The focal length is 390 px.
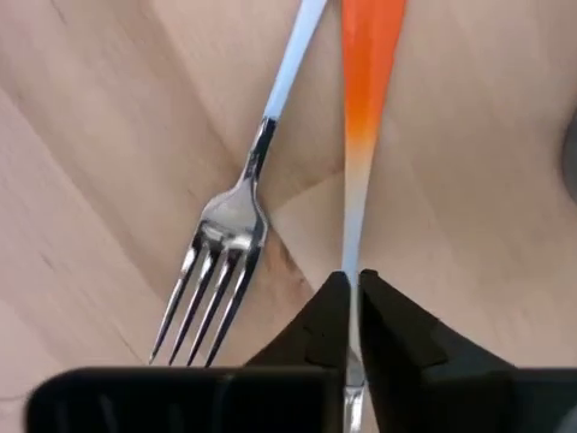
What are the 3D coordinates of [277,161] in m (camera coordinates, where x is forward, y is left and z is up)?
(0.113, 0.003, 0.016)

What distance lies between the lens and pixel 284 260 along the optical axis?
0.398ft

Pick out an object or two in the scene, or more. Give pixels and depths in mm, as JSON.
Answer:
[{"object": "white-to-orange handle", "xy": [367, 102], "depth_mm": 102}]

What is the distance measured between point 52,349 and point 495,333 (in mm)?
149

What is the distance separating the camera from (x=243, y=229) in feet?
0.386

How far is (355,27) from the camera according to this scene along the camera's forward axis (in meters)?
0.098

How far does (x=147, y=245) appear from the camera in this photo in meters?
0.124

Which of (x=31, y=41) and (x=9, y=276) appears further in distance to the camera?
(x=9, y=276)

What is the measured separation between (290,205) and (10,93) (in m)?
0.084

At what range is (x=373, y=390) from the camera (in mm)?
88

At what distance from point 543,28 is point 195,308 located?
12.9 centimetres

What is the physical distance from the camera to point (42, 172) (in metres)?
0.120

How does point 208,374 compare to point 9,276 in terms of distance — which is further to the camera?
point 9,276

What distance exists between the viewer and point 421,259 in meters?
0.118

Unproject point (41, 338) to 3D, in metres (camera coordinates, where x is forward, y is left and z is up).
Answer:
(0.136, 0.082, -0.041)

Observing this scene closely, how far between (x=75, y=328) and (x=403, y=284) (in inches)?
4.28

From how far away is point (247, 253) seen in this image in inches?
4.69
